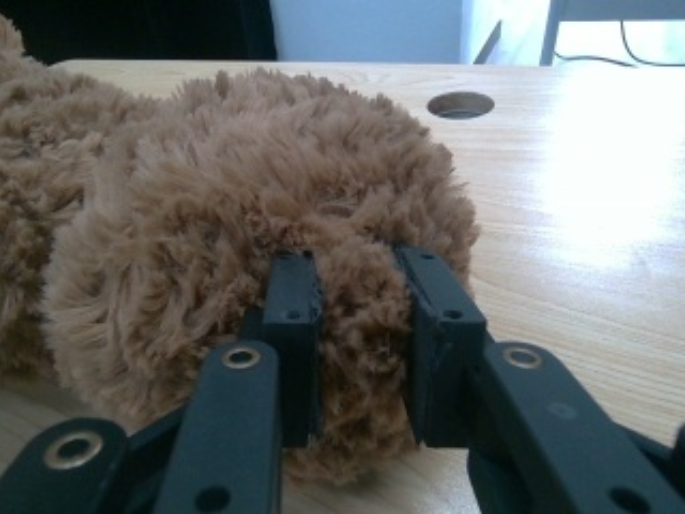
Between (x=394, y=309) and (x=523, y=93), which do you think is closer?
(x=394, y=309)

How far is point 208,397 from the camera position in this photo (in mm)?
61

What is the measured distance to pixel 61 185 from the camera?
0.515 ft

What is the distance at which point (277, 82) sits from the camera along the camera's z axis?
14.2cm

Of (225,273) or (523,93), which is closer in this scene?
(225,273)

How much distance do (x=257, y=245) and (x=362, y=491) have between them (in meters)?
0.100

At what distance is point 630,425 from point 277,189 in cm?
14.7

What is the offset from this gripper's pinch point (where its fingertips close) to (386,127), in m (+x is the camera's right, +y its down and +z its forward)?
(0.010, -0.041, 0.013)

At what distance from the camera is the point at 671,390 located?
0.565 ft

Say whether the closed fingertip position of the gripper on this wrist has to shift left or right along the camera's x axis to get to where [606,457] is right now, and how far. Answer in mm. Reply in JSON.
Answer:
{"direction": "right", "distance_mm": 28}

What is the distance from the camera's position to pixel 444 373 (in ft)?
0.259

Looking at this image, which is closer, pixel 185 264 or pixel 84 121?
pixel 185 264

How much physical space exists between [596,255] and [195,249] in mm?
200

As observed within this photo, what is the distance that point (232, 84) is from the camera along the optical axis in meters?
0.145

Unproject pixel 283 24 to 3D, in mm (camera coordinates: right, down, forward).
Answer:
(-223, -874, 1732)

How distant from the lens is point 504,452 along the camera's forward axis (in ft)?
0.230

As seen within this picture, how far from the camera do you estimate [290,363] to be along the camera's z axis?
76 mm

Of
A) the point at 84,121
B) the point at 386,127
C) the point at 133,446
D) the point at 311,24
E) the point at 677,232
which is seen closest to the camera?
the point at 133,446

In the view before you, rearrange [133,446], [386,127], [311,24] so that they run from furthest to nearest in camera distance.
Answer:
[311,24], [386,127], [133,446]

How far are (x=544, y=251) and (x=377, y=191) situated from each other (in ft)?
0.493

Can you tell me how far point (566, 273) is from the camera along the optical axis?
0.724 feet

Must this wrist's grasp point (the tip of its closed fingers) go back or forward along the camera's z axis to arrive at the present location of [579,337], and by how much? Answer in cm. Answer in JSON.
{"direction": "forward", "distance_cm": 8.1}

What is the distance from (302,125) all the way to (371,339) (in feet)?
0.194

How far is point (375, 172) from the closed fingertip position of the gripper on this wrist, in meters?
0.028

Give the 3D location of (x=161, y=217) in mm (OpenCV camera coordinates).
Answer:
(-38, -8, 96)

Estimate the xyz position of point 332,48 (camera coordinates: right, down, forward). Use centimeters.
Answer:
(-3.8, -79.2, 176.2)
